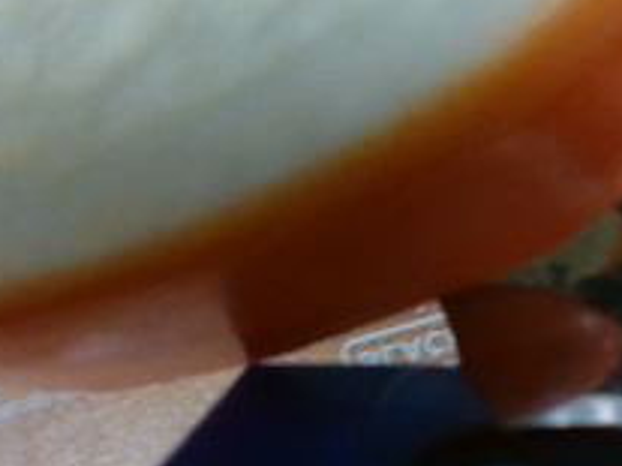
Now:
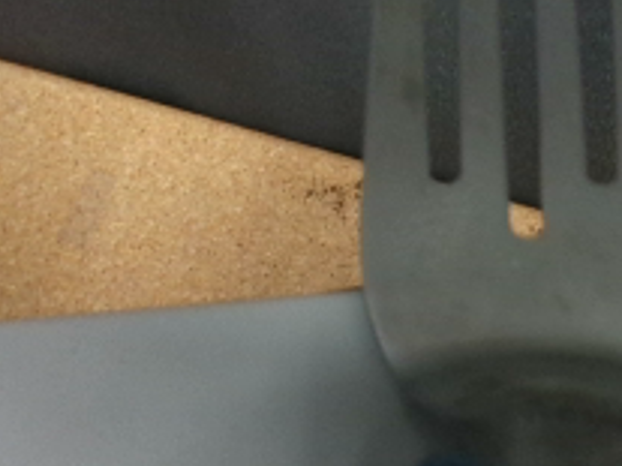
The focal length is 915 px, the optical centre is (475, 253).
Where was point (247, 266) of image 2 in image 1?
out of view
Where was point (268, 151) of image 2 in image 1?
out of view
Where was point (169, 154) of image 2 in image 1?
out of view
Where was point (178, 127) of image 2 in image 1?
out of view
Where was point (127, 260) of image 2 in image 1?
out of view
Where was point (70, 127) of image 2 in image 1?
out of view
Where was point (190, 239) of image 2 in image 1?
out of view
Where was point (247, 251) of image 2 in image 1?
out of view
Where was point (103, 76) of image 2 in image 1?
out of view
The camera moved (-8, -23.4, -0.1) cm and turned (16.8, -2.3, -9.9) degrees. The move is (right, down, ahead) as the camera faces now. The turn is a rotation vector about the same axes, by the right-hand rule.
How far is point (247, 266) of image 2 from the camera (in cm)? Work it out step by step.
Same point in image 1: out of view, so can't triangulate
Estimated depth ≈ 37.8 cm
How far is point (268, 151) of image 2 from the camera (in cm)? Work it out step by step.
Same point in image 1: out of view, so can't triangulate
Estimated depth ≈ 40.0 cm
